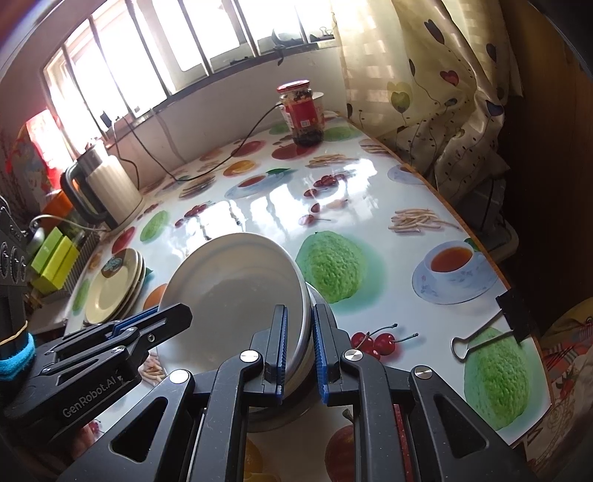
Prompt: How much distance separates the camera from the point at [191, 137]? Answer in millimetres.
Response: about 580 millimetres

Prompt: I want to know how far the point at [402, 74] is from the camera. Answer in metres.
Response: about 0.333 metres

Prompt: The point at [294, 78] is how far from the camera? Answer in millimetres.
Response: about 503 millimetres

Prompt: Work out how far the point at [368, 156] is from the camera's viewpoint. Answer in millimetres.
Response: about 343 millimetres

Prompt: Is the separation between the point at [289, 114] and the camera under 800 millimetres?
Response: yep

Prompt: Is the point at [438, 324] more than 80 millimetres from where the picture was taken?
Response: yep

